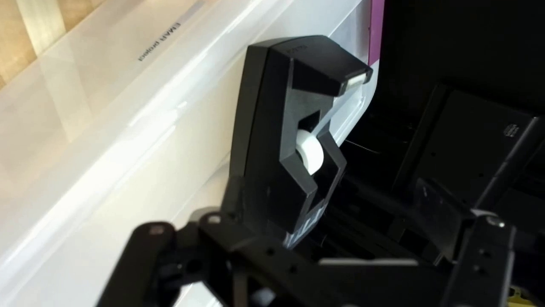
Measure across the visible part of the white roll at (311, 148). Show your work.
True size ≈ 1.8 cm
Edges: (299, 155), (320, 144)
Size in pixels = sqrt((320 - 299)^2 + (155 - 144)^2) = 24 px
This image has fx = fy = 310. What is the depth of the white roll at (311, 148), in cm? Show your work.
Distance from the camera = focal length * true size / size in pixels = 310 * 1.8 / 24 = 23.2 cm
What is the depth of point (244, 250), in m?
0.090
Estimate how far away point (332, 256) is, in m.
1.003
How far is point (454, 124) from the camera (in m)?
0.628
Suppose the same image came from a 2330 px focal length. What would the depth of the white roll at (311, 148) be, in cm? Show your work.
Distance from the camera = focal length * true size / size in pixels = 2330 * 1.8 / 24 = 174.8 cm
